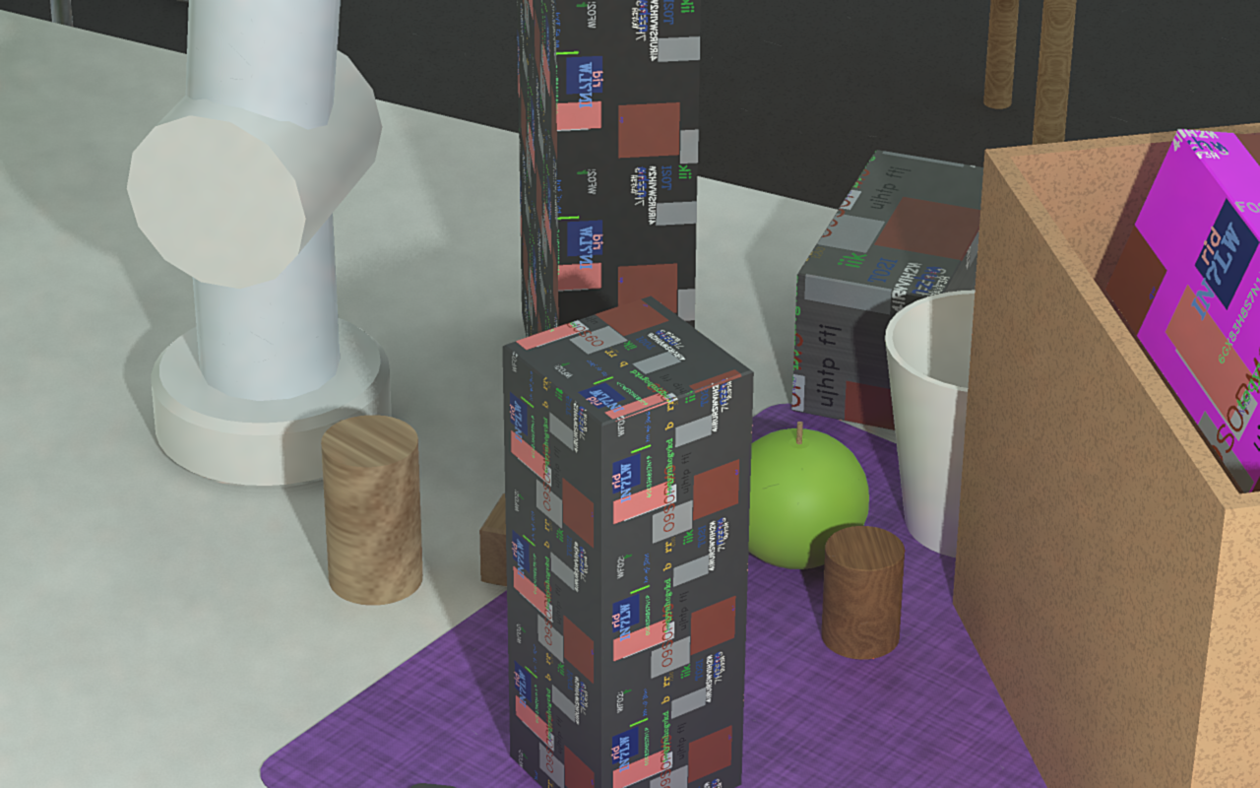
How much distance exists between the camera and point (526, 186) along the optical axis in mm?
1506

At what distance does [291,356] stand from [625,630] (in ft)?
1.021

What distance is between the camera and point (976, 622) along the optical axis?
4.409 feet

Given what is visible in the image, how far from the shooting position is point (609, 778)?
4.011ft

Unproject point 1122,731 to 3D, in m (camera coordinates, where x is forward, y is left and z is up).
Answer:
(1.171, -0.181, -0.124)

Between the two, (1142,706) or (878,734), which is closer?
(1142,706)

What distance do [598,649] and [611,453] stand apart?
0.086 metres

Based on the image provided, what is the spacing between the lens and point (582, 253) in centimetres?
135.1

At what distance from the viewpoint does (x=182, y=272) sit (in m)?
1.620

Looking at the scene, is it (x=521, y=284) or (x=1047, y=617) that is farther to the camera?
(x=521, y=284)

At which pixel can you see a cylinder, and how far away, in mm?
(372, 509), 1349 mm

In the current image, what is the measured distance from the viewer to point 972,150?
3.163 meters

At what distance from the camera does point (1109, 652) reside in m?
1.176

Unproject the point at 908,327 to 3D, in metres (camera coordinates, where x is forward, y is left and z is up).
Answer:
(1.404, -0.122, 0.029)

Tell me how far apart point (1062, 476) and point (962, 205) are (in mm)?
339

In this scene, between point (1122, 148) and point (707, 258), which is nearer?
point (1122, 148)

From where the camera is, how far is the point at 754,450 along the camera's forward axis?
1.381m

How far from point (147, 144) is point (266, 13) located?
0.083m
